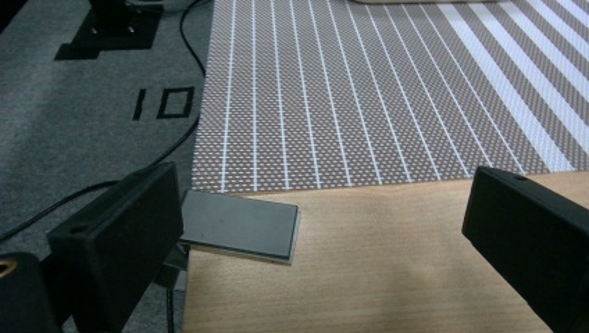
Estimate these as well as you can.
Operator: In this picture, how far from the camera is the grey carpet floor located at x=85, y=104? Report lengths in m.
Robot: 0.982
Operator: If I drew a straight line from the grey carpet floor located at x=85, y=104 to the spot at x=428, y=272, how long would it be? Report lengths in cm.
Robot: 116.8
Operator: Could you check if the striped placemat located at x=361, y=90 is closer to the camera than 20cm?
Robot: yep
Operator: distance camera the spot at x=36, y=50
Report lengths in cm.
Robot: 113.6
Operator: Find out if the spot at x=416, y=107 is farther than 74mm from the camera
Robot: yep
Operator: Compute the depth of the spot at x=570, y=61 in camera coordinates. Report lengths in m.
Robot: 0.176
